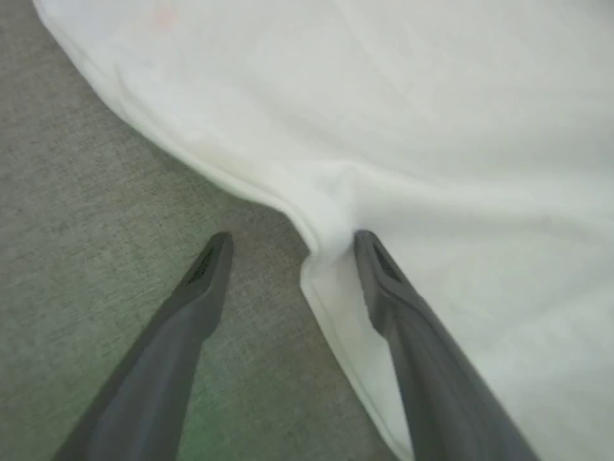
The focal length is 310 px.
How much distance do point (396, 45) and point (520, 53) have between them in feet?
0.19

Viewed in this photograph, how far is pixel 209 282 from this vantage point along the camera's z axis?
8.4cm

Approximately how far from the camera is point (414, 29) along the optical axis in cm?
13.1

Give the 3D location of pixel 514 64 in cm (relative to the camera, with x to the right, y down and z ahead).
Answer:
(9.0, -7.2, 13.7)

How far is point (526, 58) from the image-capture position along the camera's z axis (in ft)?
0.45

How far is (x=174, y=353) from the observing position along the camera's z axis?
0.219 feet

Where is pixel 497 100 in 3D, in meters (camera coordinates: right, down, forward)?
(0.079, -0.054, 0.131)

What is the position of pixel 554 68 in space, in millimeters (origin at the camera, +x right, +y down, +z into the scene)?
(110, -72, 139)

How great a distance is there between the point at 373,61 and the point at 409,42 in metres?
0.02

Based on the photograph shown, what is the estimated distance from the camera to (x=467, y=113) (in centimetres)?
12.7

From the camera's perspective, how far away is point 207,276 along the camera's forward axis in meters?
0.09

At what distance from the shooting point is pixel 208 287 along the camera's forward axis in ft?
0.27

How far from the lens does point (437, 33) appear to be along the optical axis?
0.13m

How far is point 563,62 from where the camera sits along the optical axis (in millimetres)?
141
